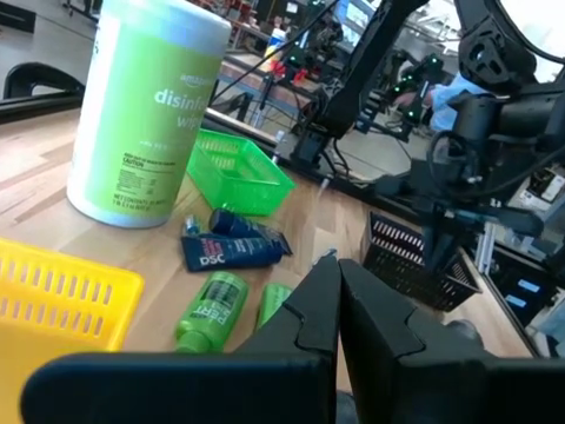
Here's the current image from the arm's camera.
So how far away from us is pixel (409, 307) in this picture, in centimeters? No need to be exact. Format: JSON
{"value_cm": 7}
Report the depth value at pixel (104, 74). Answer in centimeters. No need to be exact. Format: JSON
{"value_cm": 33}
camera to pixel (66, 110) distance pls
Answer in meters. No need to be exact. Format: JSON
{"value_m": 0.59}
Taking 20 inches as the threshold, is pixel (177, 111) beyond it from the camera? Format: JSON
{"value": false}
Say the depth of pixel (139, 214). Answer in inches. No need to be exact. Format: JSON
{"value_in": 15}
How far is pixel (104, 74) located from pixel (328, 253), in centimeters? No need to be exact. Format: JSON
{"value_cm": 33}
